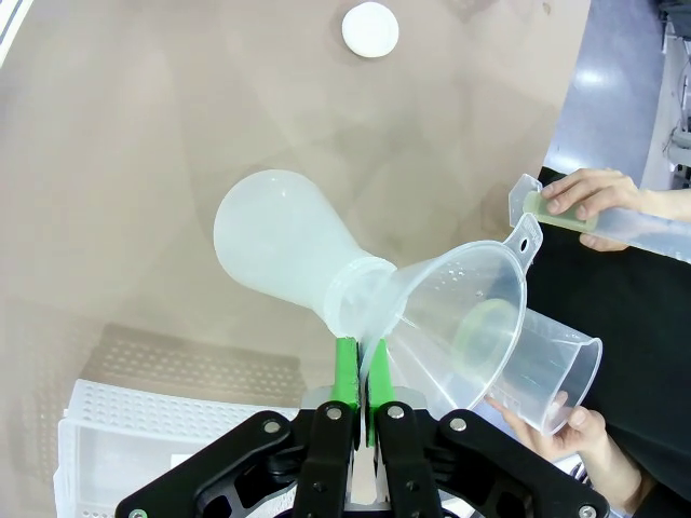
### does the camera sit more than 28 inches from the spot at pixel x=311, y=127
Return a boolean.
false

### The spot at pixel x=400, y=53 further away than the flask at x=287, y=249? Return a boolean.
true

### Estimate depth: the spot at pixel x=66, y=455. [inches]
9.0 inches

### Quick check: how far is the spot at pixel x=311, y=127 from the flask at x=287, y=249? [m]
0.142 meters

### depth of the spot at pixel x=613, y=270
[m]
0.414 meters

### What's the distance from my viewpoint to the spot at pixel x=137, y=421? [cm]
26.6 centimeters

